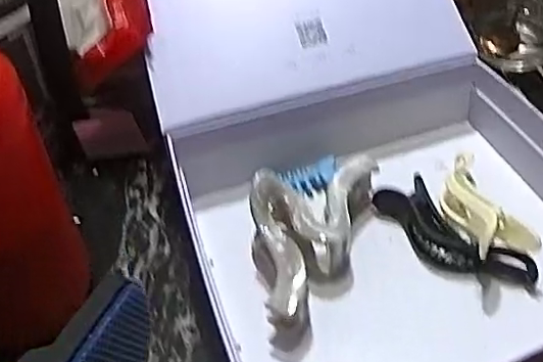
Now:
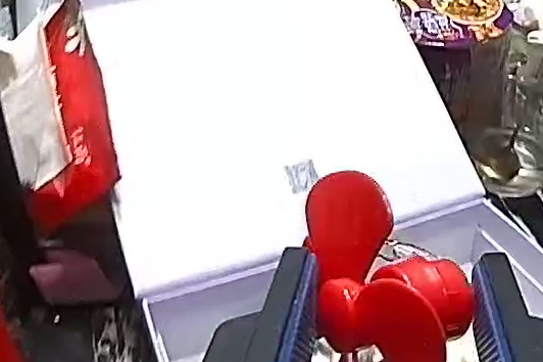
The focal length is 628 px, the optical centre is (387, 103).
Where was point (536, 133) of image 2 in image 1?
[536, 15]
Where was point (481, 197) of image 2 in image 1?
[474, 59]
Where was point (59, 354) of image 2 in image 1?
[96, 202]
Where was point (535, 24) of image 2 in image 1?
out of view
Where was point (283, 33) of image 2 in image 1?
out of view
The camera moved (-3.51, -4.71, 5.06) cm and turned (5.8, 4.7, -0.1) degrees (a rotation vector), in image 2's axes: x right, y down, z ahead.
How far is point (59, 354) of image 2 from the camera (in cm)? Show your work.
Match in image 1: (96, 202)
Lens distortion: too large to triangulate
Depth ≈ 32.7 cm
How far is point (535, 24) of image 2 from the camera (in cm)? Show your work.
Match in image 1: out of view, so can't triangulate
Depth ≈ 59.4 cm
